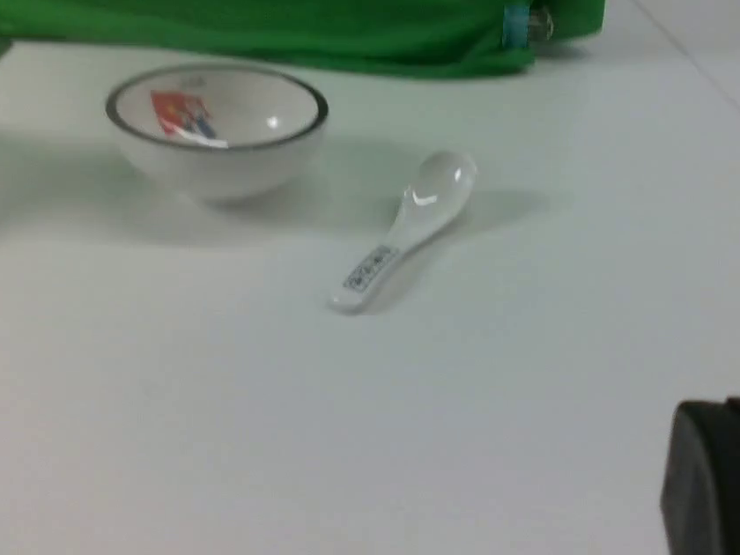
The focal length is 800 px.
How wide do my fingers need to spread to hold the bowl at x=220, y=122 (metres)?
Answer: To fit around the bowl at x=220, y=122, the fingers should spread 0.098 metres.
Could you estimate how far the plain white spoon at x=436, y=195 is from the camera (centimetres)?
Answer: The camera sees the plain white spoon at x=436, y=195 at a depth of 43.3 centimetres.
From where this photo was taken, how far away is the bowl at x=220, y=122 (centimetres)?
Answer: The bowl at x=220, y=122 sits 45.2 centimetres from the camera.
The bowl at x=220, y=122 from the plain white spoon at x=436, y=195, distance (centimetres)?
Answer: The straight-line distance between the bowl at x=220, y=122 and the plain white spoon at x=436, y=195 is 13.0 centimetres.
